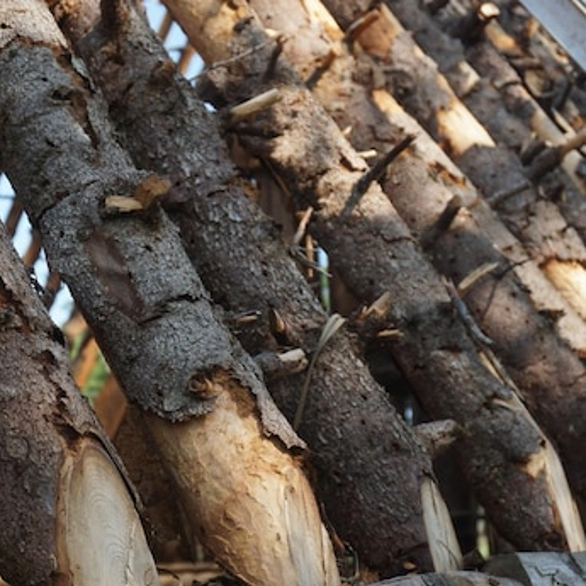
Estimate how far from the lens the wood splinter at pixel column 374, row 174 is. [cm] 141 cm.
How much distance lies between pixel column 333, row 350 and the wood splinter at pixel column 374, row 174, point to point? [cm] 20 cm.
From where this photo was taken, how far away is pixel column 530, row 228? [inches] 64 in.
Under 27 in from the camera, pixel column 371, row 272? No.
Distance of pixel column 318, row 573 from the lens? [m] 1.13 m.
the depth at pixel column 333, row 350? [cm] 127 cm.
